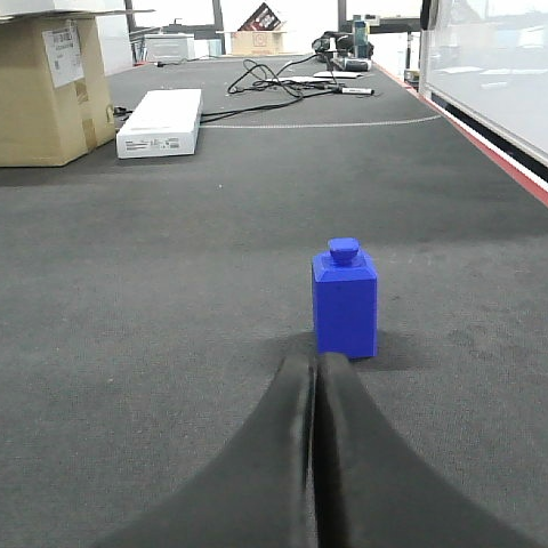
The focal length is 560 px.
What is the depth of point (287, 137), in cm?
123.1
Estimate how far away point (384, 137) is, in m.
1.20
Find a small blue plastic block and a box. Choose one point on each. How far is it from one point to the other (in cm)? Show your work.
Small blue plastic block: pixel (344, 271), depth ≈ 42.1 cm
Box: pixel (30, 91), depth ≈ 97.4 cm
Difference in the image plane ≈ 58.4 cm
Depth difference = 97.4 - 42.1 = 55.3 cm
Distance = √(difference in the image plane² + depth difference²) = √(58.4² + 55.3²) = 80.4 cm
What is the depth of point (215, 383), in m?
0.42
